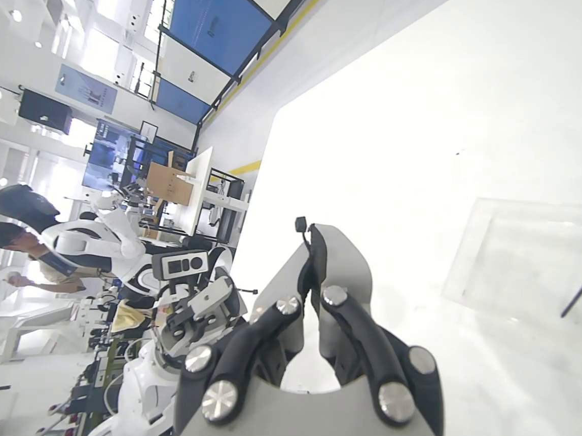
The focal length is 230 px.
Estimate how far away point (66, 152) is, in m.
3.71
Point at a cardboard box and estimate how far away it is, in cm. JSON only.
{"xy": [162, 183], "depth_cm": 150.3}
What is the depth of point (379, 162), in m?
0.34
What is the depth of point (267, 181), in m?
0.63
